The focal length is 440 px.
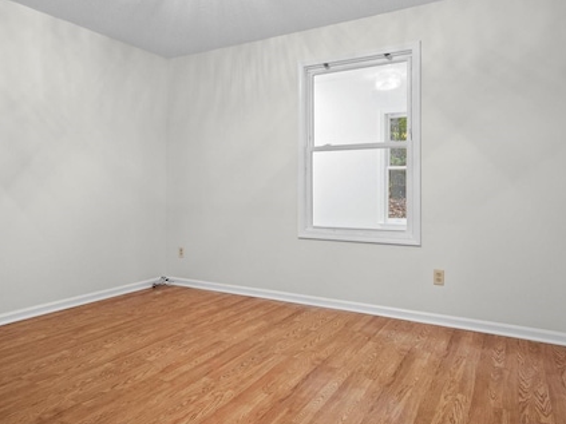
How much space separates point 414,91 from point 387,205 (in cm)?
140

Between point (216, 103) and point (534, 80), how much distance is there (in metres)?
2.78

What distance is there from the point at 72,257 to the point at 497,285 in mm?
3436

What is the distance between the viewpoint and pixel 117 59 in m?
4.12

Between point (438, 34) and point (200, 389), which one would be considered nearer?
point (200, 389)

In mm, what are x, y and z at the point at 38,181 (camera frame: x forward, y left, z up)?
(3442, 2040, 256)

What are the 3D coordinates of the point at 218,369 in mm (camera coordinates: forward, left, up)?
(2522, 375, -896)

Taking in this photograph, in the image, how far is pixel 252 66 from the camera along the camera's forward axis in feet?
14.1

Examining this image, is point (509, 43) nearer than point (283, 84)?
Yes

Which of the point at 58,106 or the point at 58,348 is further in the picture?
the point at 58,106

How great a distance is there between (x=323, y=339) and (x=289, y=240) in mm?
1246

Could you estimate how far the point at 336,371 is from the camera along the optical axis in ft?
8.41

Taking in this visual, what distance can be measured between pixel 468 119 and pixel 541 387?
186 centimetres

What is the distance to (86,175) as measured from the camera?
385 centimetres

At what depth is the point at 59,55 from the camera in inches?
140

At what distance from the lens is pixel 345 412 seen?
2.11m

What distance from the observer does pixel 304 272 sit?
13.4 feet

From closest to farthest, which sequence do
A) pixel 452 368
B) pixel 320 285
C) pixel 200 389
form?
pixel 200 389 < pixel 452 368 < pixel 320 285

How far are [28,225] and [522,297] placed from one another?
377cm

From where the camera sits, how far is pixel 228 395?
222cm

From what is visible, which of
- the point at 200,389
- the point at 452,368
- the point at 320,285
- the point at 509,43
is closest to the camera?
the point at 200,389

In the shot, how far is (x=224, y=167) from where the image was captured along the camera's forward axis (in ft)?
14.7

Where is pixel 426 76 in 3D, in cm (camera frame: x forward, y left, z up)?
(354, -112, 108)
